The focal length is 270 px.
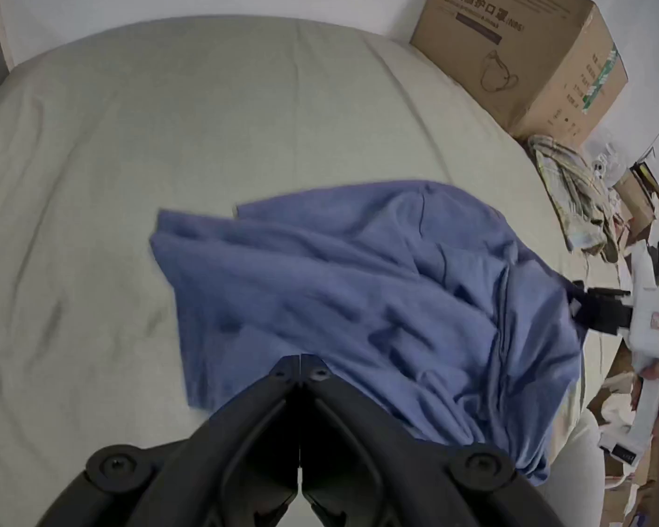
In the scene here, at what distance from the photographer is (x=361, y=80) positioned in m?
0.424

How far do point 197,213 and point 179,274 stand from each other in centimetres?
6.0

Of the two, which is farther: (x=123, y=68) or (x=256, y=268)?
(x=123, y=68)

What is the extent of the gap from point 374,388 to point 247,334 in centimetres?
9.6

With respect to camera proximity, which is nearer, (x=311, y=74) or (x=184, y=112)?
(x=184, y=112)

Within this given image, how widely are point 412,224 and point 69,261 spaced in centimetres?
32.4

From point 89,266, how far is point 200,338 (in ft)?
0.380

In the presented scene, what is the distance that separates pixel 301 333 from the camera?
184mm

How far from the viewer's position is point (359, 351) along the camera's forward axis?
187 millimetres

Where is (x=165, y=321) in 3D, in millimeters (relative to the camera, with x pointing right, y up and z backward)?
(-116, -44, -164)

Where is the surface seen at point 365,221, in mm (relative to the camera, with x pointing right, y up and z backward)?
(35, 39, -248)

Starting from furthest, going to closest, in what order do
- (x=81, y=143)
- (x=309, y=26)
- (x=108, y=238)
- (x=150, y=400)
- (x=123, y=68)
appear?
(x=309, y=26), (x=123, y=68), (x=81, y=143), (x=108, y=238), (x=150, y=400)

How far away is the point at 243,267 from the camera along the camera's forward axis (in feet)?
0.608

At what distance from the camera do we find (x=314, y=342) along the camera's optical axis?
0.183m

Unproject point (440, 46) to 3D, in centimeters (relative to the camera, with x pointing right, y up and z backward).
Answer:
(42.1, 74.6, -68.0)

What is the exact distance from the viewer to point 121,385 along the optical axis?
0.133 metres

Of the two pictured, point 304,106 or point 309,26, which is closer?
point 304,106

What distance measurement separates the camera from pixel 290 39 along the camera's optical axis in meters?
0.468

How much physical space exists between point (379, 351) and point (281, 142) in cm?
23.6

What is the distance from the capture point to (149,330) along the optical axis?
0.157 meters

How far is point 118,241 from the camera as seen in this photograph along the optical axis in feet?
0.568

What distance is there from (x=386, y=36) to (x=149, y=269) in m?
1.114

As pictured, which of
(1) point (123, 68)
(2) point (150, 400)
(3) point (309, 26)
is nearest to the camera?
(2) point (150, 400)
